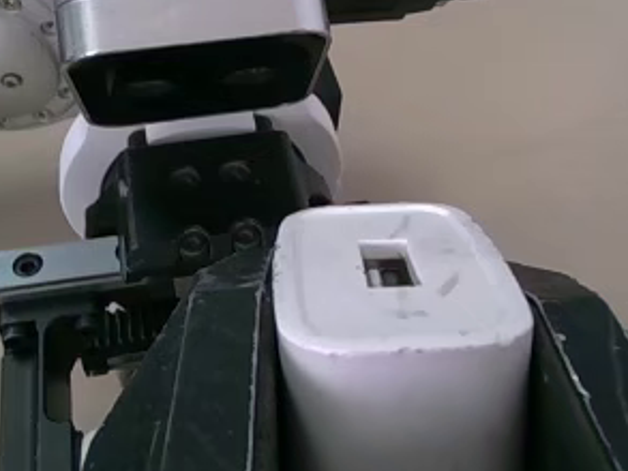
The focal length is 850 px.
How far does the small white boxy charger located at 404,358 lie from the point of view of this shot (cm)? Answer: 6.8 centimetres
the spot at 491,369 or the spot at 273,69 nearer to camera Answer: the spot at 491,369
Let me check the distance from the spot at 500,452 to the small white boxy charger located at 404,358. Give it in cm. Answer: 1.3 centimetres
Tell me the distance from the viewpoint to the spot at 101,433. Give it in cm. Answer: 6.4 centimetres
Please report the distance between the lens and the spot at 123,54. Give it in cm. Answer: 12.0 centimetres
For this image, determine the depth of the spot at 500,452. Give it in cm. Answer: 7.2 centimetres
Okay, the spot at 129,1 versus the spot at 95,307: which one's closer to the camera? Answer: the spot at 129,1
Give an estimate of the distance between the spot at 273,69 and the spot at 95,307. Give it in cm. Answer: 6.5 centimetres
